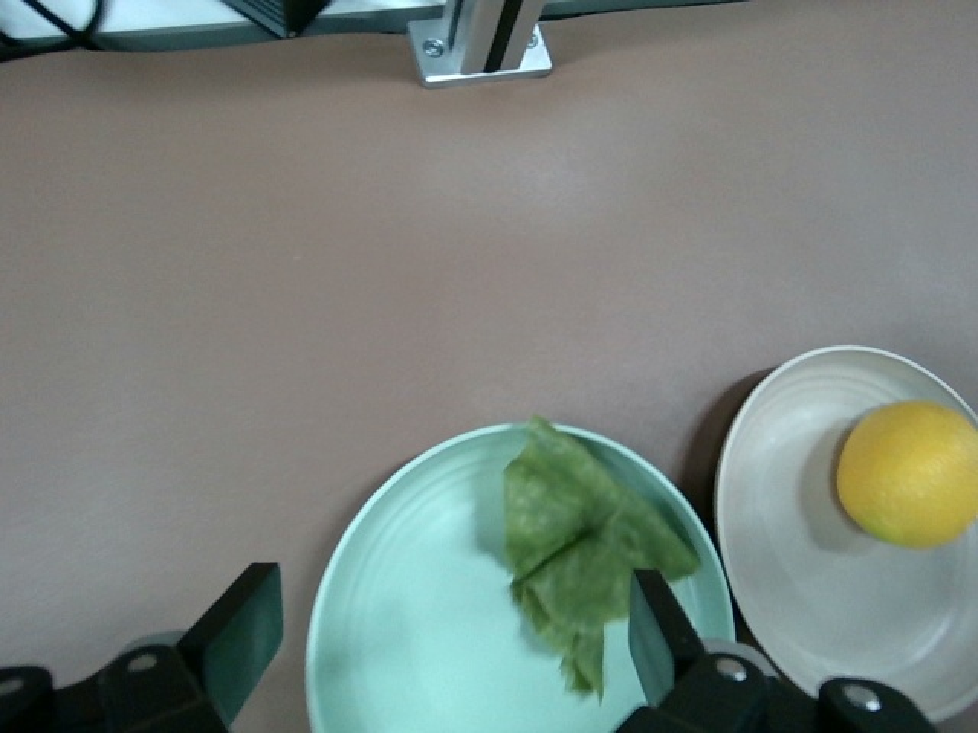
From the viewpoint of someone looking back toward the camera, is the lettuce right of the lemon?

yes

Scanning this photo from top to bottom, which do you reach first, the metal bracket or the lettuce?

the metal bracket

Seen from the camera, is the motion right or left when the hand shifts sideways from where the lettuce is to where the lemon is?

right

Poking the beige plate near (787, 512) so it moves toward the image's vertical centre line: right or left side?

right

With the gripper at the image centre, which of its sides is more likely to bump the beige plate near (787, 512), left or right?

right

